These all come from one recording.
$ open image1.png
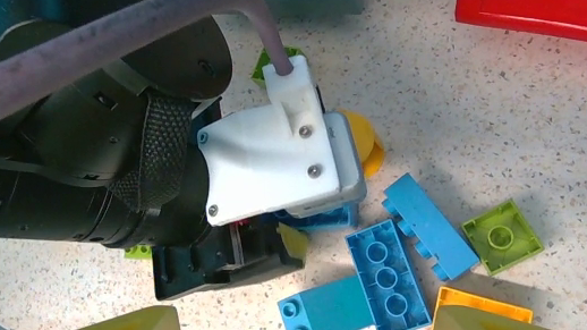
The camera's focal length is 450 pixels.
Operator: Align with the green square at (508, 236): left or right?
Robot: Right.
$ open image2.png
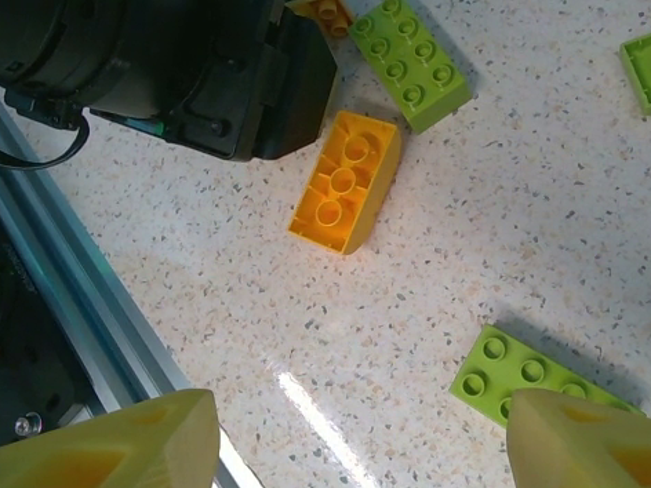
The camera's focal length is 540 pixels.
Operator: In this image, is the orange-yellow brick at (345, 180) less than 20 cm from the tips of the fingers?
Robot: Yes.
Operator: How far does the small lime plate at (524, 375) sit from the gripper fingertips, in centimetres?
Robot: 13.1 cm.
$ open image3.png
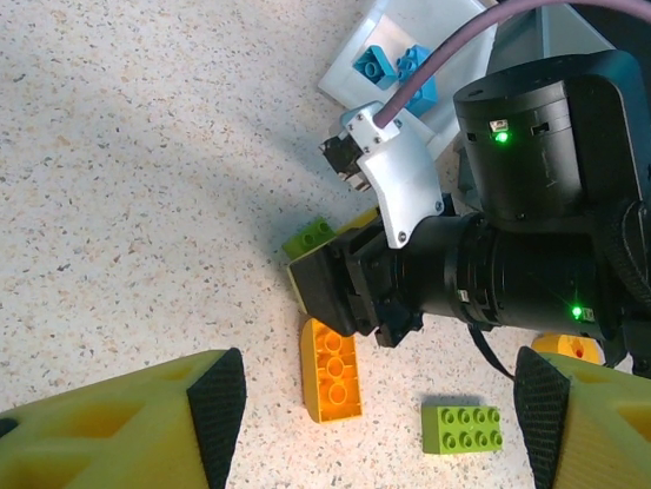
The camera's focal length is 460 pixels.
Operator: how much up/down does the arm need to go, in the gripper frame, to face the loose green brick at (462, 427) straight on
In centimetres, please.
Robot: Down: 22.6 cm.
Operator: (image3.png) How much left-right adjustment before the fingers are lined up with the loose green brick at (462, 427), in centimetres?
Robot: Right: 6.1 cm.
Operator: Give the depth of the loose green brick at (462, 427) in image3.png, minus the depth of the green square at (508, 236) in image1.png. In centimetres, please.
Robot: 9.2 cm.
